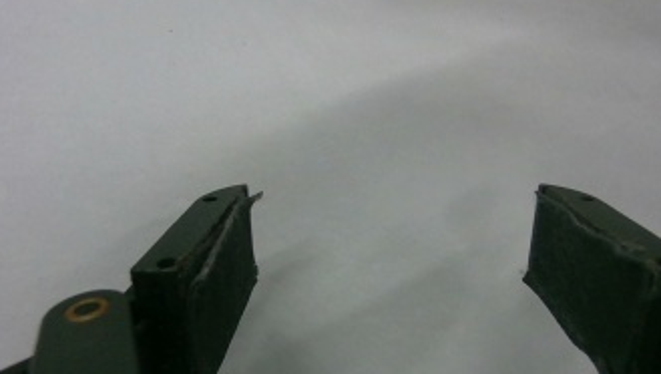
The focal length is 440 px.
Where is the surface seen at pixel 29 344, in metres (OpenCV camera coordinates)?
(-0.071, 0.037, 0.108)

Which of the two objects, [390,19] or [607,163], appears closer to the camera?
[607,163]

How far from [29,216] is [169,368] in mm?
84

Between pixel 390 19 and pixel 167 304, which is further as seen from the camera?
pixel 390 19

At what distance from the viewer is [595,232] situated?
2.68 inches

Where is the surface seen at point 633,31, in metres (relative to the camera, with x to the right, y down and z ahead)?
(0.137, -0.070, 0.186)

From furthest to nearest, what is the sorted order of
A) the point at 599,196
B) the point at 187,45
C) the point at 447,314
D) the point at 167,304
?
the point at 187,45 → the point at 599,196 → the point at 447,314 → the point at 167,304

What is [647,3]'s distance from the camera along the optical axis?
0.646 ft

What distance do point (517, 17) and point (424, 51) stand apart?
2.01 inches

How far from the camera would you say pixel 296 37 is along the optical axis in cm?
16.9

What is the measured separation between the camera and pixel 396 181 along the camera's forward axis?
0.451 ft

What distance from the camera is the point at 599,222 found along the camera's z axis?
70 mm

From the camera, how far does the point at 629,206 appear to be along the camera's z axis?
138mm

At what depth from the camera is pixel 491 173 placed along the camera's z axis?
0.141 metres

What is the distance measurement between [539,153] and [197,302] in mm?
126

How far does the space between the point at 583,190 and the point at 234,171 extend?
11.4cm

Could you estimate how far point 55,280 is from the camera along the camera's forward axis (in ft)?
0.381

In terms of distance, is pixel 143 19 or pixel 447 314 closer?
pixel 447 314

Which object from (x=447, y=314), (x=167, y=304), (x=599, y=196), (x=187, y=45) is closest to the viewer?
(x=167, y=304)

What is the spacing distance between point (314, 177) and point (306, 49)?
57 mm

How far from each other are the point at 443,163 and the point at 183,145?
0.273 feet

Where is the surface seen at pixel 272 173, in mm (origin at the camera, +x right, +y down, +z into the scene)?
(-18, -4, 136)

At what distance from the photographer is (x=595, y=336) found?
71 millimetres
